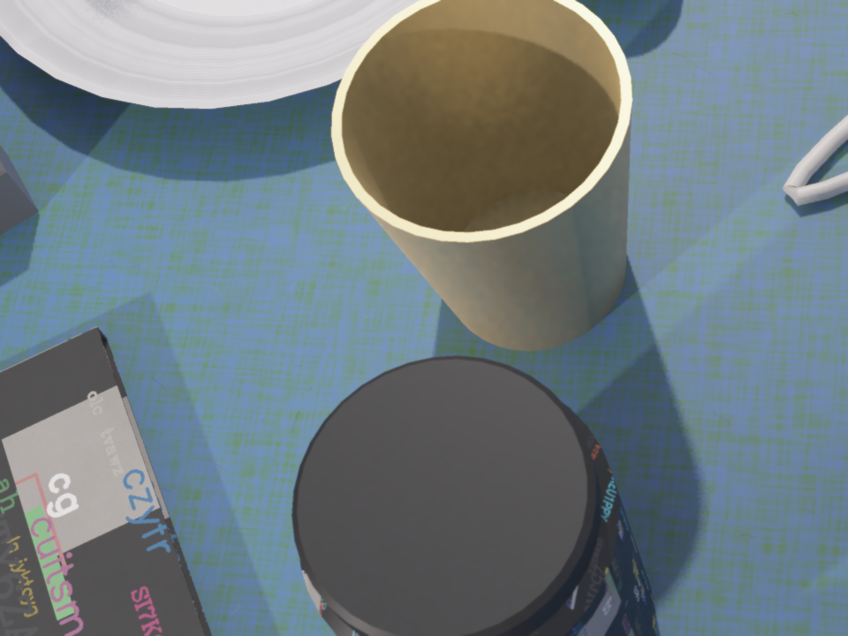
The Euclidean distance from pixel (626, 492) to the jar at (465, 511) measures fourteen centimetres.
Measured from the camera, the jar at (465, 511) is forty-six centimetres away.
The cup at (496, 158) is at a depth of sixty-two centimetres.
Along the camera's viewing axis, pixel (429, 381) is forty-eight centimetres out.
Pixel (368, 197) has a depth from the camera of fifty-three centimetres.
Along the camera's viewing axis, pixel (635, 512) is fifty-eight centimetres out.
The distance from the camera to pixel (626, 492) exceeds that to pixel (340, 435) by eleven centimetres.
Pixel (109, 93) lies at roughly sixty-eight centimetres from the camera.
